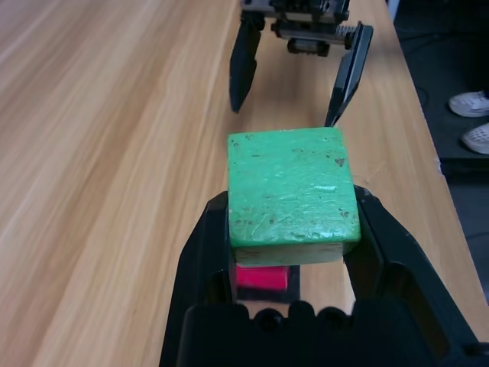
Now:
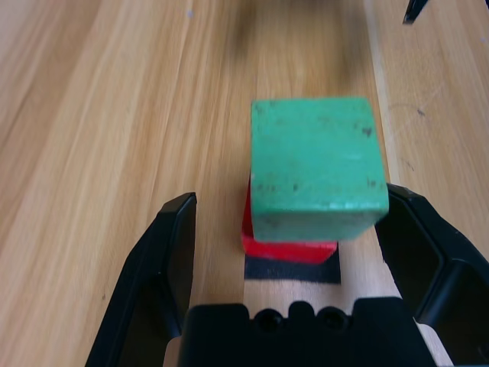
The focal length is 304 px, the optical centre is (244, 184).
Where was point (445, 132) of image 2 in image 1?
[383, 197]
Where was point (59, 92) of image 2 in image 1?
[114, 168]
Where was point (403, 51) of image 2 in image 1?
[356, 138]
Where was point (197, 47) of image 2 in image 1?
[210, 136]
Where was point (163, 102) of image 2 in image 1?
[183, 175]
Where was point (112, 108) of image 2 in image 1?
[149, 179]
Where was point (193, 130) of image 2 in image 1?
[203, 195]
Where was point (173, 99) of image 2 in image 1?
[191, 173]
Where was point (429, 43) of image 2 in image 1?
[376, 132]
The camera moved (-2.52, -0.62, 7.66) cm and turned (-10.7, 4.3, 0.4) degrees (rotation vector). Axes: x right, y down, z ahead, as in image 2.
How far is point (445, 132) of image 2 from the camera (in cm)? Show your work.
Same point in image 1: (383, 197)
Lens distortion: small
Without the rotation = (383, 197) rotated by (10.7, -4.3, -0.4) degrees = (357, 139)
Disparity in x = 357 - 445 = -88 px
Pixels from centre = 357 - 244 = 113 px
Depth = (focal length × move right - pixels from centre × move ahead) / disparity = (304 × (-2.52) - 113 × 7.66) / (-88) = (-766.08 - 865.58) / (-88) = -1631.66 / (-88) = 18.5 cm
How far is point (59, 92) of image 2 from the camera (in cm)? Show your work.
Same point in image 1: (114, 168)
Lens distortion: small
Without the rotation = (114, 168) rotated by (10.7, -4.3, -0.4) degrees = (82, 109)
Disparity in x = 82 - 59 = 23 px
Pixels from centre = 82 - 244 = -162 px
Depth = (focal length × move right - pixels from centre × move ahead) / disparity = (304 × (-2.52) - (-162) × 7.66) / 23 = (-766.08 - (-1240.92)) / 23 = 474.84 / 23 = 20.6 cm
